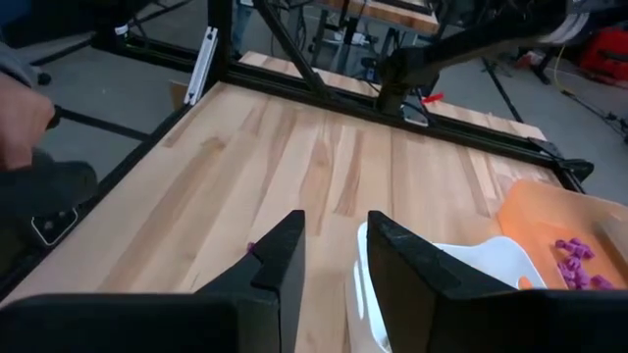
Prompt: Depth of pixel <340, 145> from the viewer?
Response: Depth: 22.8 in.

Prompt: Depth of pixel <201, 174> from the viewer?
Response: Depth: 18.0 in.

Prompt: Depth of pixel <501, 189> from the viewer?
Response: Depth: 22.5 in.

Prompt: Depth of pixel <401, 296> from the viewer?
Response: Depth: 3.0 in.

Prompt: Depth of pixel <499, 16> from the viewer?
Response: Depth: 15.5 in.

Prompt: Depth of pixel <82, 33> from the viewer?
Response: Depth: 99.1 in.

